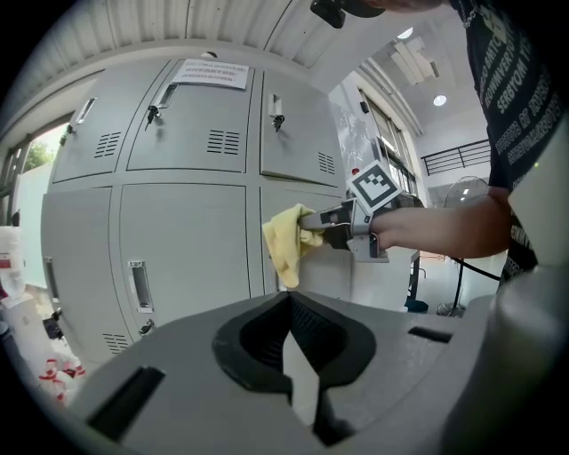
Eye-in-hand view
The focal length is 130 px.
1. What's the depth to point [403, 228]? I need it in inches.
6.9
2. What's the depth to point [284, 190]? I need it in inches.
12.5
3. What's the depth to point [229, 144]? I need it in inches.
10.3
